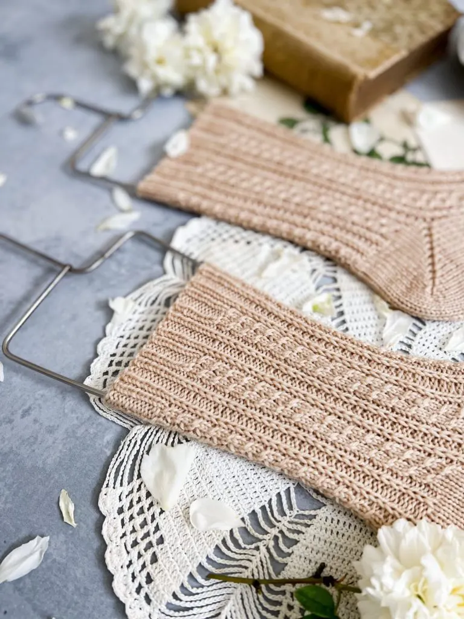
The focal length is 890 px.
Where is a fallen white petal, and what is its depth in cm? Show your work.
Location: (167, 471)
Opposite edges: (157, 501), (176, 445)
Span in pixels = √((176 − 157)² + (501 − 445)²) = 59 px
True span ≈ 3.2 cm
Distance from the camera = focal length × true span ÷ span in pixels = 890 × 3.2 ÷ 59 = 48.3 cm
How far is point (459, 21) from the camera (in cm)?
62.6
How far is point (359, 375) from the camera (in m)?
0.491
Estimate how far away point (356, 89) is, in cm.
59.1
